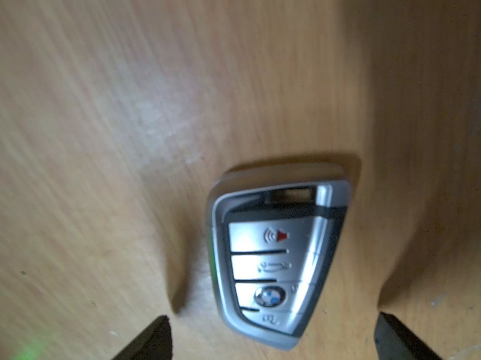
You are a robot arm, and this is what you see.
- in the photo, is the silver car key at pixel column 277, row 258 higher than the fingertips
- Yes.
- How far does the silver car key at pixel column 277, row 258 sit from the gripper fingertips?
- The distance separating the silver car key at pixel column 277, row 258 from the fingertips is 3.8 centimetres.
